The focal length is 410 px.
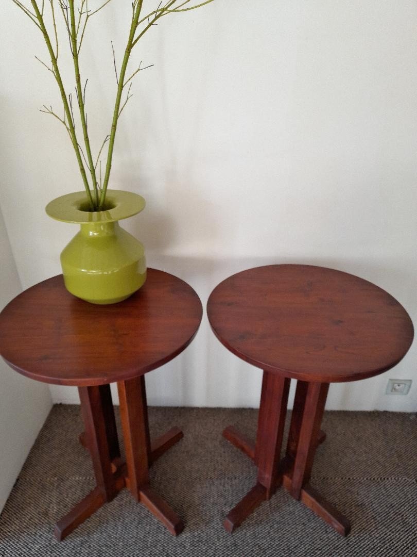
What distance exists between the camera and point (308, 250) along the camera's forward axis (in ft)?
5.21

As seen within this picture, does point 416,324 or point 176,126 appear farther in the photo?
point 416,324

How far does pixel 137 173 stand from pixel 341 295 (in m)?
0.81

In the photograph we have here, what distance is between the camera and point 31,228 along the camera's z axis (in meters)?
1.57

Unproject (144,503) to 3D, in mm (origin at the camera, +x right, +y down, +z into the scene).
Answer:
(-235, 827, 1518)

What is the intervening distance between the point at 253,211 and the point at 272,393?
65 cm

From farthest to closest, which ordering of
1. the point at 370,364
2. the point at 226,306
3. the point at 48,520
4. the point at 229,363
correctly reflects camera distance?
the point at 229,363, the point at 48,520, the point at 226,306, the point at 370,364

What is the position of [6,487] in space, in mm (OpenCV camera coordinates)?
(-759, 782, 1544)

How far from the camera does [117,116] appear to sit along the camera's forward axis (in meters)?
1.13

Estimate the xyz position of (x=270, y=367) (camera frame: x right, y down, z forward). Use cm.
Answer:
(15, 22, 102)

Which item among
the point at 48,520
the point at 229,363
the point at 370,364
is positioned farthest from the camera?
the point at 229,363

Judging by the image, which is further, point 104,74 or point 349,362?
point 104,74

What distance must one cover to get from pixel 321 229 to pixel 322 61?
1.85 feet

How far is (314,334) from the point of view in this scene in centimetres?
114

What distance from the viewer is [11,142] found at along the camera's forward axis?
55.8 inches

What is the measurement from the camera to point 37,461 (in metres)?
1.70

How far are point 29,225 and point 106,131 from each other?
47 cm

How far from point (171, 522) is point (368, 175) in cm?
140

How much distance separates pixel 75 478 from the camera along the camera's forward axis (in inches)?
64.2

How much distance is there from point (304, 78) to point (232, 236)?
1.91 feet

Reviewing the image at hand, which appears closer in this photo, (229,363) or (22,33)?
(22,33)

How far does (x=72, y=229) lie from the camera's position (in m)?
1.57

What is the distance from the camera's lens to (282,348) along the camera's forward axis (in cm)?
108
